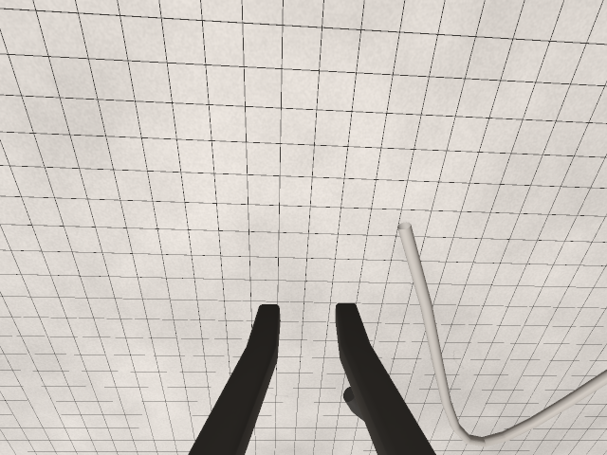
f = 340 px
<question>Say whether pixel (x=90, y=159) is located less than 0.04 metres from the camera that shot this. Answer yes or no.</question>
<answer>No.</answer>
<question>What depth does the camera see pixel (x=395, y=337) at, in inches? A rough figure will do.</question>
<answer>~5 inches.</answer>
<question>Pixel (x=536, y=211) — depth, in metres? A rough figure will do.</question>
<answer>~0.11 metres.</answer>
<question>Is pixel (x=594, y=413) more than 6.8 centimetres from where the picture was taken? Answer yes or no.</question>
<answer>Yes.</answer>
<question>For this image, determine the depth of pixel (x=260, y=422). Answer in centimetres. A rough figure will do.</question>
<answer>~16 centimetres.</answer>
